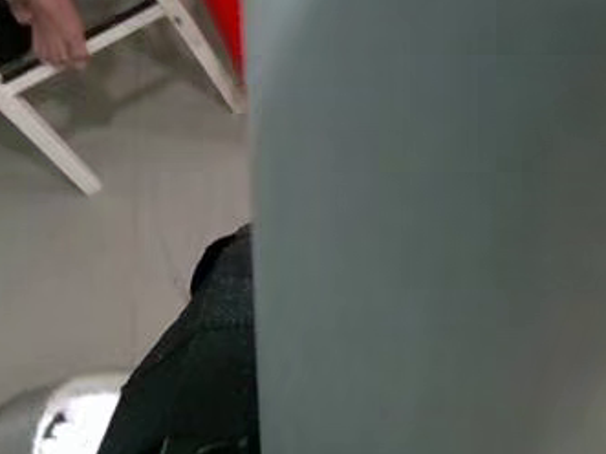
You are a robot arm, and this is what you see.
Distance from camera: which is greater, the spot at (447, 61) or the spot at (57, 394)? the spot at (57, 394)
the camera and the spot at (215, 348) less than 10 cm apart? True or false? true
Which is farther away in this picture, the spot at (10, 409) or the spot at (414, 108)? the spot at (10, 409)
